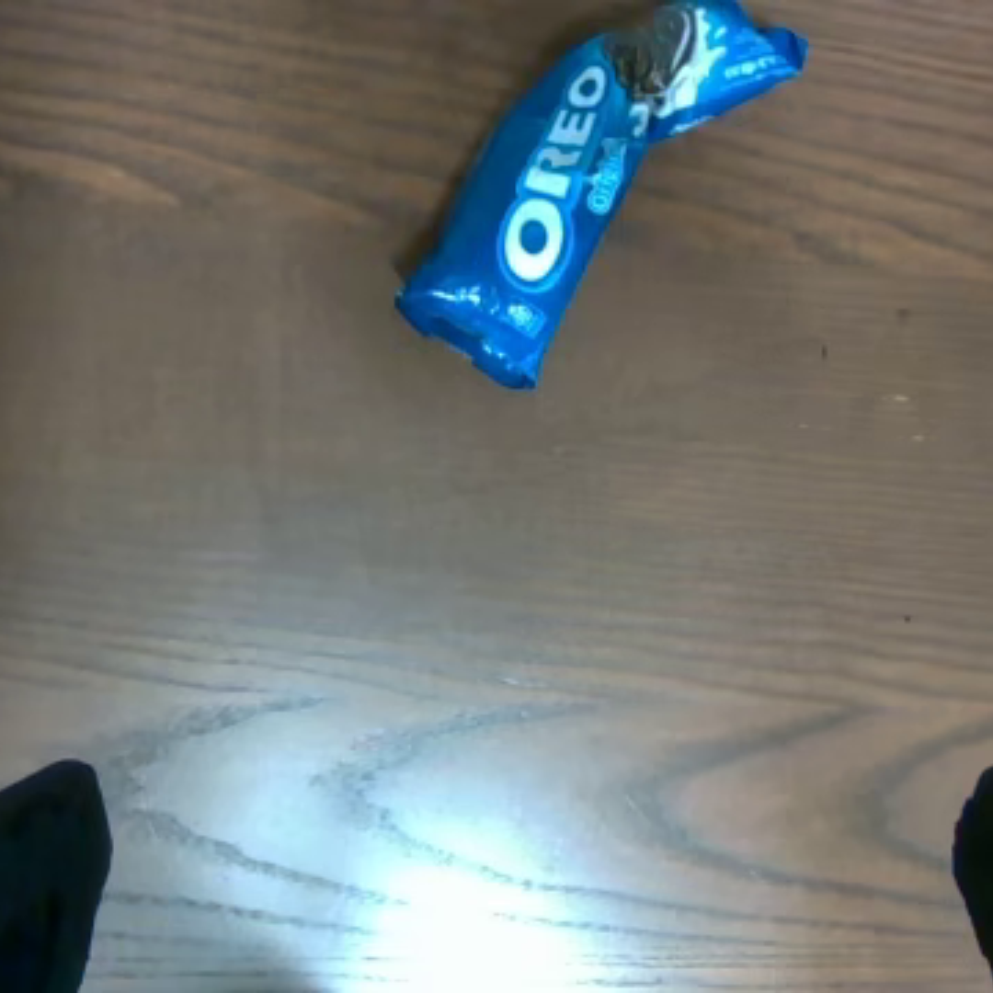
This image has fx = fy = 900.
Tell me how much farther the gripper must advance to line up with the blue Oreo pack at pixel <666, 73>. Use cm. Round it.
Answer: Roughly 28 cm
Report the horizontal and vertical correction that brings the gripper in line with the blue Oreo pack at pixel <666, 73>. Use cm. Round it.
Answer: Right by 5 cm and up by 7 cm
